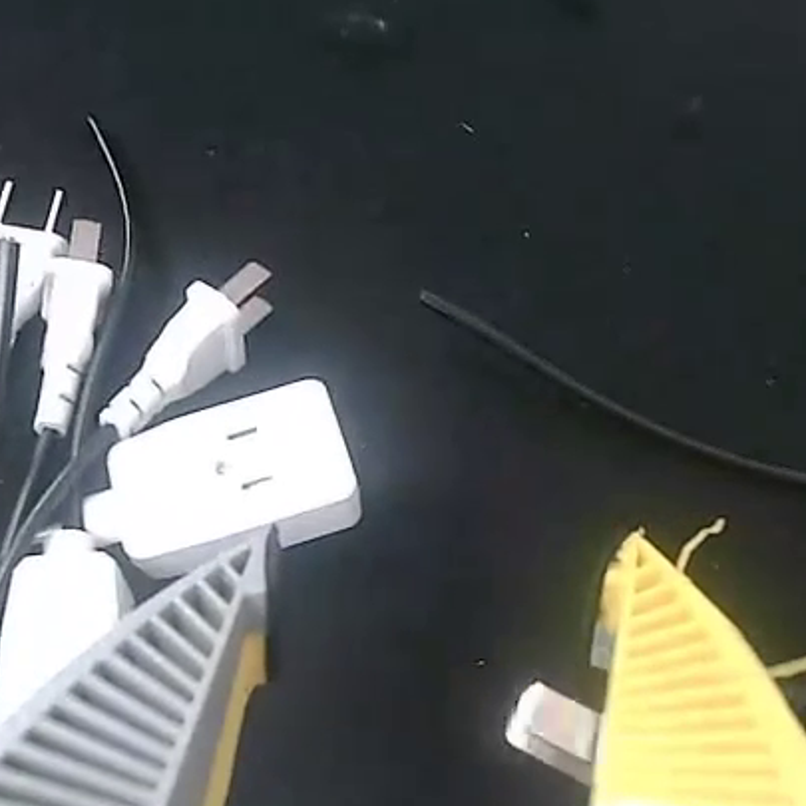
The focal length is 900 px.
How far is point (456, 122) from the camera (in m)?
0.27
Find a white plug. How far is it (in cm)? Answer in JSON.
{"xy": [239, 466], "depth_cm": 18.8}
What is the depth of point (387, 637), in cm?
19.5
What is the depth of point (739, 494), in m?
0.21
